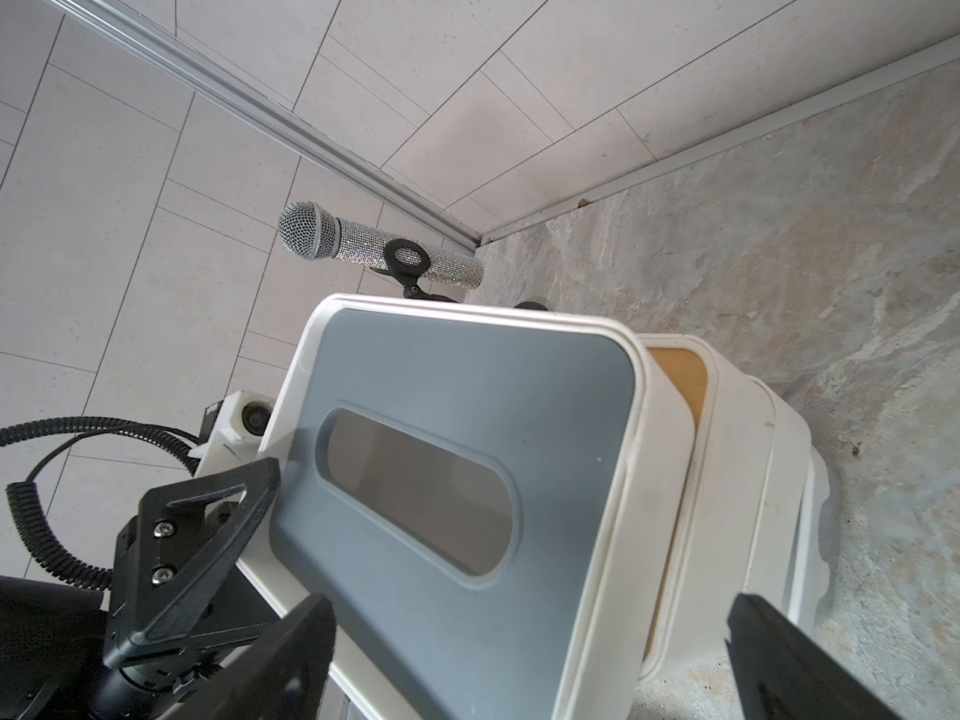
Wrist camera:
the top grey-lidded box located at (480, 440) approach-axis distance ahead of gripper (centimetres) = 6.7
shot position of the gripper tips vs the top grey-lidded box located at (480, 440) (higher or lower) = lower
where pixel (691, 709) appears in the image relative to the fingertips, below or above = below
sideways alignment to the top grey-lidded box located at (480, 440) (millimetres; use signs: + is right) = -21
